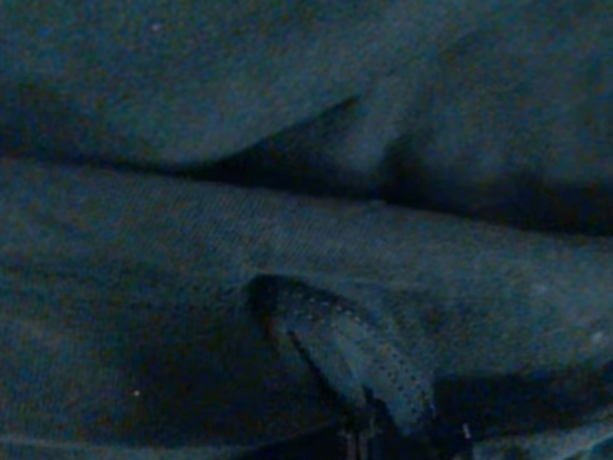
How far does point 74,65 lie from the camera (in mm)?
84

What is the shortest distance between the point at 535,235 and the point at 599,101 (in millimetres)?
36

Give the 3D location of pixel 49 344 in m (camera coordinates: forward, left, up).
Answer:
(0.092, 0.045, -0.020)

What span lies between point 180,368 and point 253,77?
54 mm

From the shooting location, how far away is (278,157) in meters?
0.097

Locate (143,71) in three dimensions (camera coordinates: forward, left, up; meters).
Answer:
(0.085, 0.026, 0.026)

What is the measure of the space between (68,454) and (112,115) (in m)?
0.060

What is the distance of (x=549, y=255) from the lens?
95 millimetres

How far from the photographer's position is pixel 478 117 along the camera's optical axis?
0.101 m

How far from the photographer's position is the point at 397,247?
9.2 cm

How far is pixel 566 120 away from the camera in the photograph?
0.342ft

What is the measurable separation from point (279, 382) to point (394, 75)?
0.207 ft

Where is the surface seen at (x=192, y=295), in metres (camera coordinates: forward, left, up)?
(0.094, 0.021, -0.012)

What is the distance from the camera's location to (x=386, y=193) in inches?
4.00

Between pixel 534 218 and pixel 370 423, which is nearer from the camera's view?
pixel 370 423

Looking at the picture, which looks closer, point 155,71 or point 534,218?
point 155,71

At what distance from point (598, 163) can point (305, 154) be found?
6.7 cm

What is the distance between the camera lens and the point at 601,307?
0.098 metres

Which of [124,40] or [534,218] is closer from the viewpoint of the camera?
[124,40]

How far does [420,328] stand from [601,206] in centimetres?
5.3

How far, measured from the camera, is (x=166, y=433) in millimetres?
92
